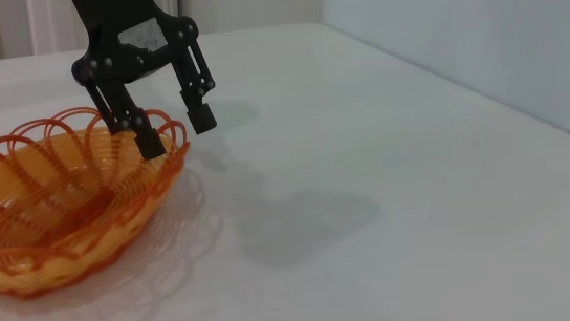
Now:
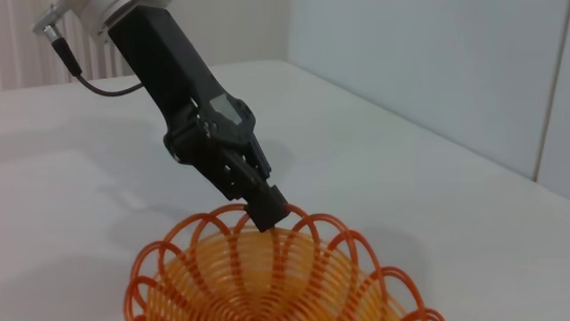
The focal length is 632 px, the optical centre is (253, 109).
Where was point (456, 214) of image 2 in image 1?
[494, 164]
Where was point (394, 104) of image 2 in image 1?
[430, 61]
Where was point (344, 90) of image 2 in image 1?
[379, 50]
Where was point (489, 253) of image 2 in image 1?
[527, 199]
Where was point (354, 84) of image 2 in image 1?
[389, 43]
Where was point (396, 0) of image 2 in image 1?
out of view
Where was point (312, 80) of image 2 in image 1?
[347, 41]
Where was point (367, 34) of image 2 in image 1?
out of view
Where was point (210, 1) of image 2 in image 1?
out of view
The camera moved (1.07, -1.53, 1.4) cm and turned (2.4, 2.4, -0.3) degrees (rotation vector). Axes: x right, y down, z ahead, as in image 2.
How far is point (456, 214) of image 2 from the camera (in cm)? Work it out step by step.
Match in image 1: (494, 164)
Lens distortion: small
With the camera's turn undone = (494, 164) rotated by (-2.4, -2.4, 0.3) degrees = (465, 191)
Disparity in y = 191 − 214 = -23 px
Pixels from centre = 191 − 109 = 82 px
Depth = (focal length × move down − pixels from centre × move ahead) / disparity = (632 × (-1.53) − 82 × 1.4) / (-23) = (-966.96 − 114.8) / (-23) = -1081.76 / (-23) = 47.0 cm
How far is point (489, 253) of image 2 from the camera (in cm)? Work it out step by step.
Match in image 1: (527, 199)
Lens distortion: small
With the camera's turn undone = (527, 199) rotated by (-2.4, -2.4, 0.3) degrees = (497, 226)
Disparity in y = 226 − 253 = -27 px
Pixels from centre = 226 − 109 = 117 px
Depth = (focal length × move down − pixels from centre × move ahead) / disparity = (632 × (-1.53) − 117 × 1.4) / (-27) = (-966.96 − 163.8) / (-27) = -1130.76 / (-27) = 41.9 cm
